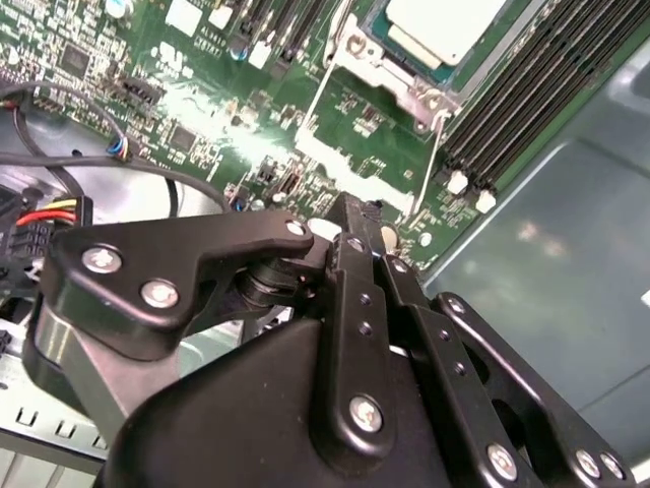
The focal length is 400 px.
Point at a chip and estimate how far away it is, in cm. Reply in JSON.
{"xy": [75, 61], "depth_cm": 18.9}
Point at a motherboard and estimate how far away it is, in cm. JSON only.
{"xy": [289, 104], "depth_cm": 20.1}
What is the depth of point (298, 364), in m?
0.075
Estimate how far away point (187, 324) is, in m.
0.071
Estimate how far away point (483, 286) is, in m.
0.208
